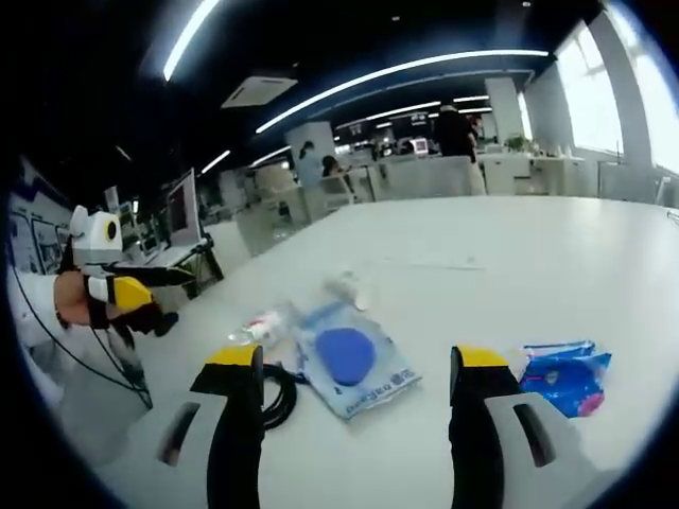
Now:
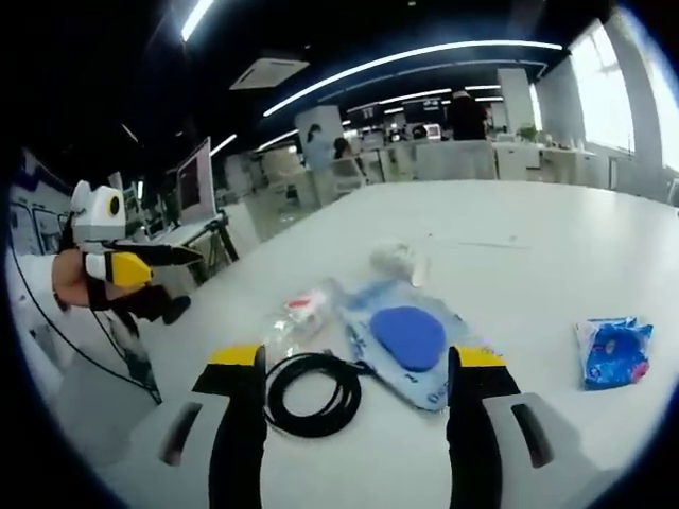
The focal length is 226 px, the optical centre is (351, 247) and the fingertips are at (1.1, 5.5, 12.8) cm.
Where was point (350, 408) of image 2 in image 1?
[285, 413]
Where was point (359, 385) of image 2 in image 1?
[295, 393]
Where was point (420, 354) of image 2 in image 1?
[350, 371]
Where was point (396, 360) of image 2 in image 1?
[330, 374]
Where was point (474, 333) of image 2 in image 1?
[401, 355]
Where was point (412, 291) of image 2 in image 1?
[355, 314]
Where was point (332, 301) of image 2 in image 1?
[287, 321]
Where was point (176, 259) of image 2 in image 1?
[171, 280]
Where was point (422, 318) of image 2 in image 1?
[358, 339]
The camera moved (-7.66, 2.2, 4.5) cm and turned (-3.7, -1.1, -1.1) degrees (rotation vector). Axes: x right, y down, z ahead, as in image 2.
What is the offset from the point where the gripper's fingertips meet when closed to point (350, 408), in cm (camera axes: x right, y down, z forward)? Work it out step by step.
Same point in image 1: (285, 413)
Lens distortion: too large to triangulate
Depth by eye ≈ 17.8 cm
Right of the camera ≈ -0.1 cm
Down from the camera ≈ 15.7 cm
From the fingertips = (right, down, depth) - fingertips = (-0.1, 15.7, 17.8) - (1.1, 5.5, 12.8) = (-1.2, 10.2, 5.0) cm
Would closing now pinch that exact spot? no
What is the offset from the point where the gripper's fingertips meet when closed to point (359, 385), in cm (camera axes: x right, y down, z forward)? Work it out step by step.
Same point in image 1: (295, 393)
Lens distortion: too large to triangulate
Depth by eye ≈ 20.2 cm
Right of the camera ≈ 0.8 cm
Down from the camera ≈ 14.3 cm
From the fingertips = (right, down, depth) - fingertips = (0.8, 14.3, 20.2) - (1.1, 5.5, 12.8) = (-0.3, 8.8, 7.4) cm
Would closing now pinch that exact spot? no
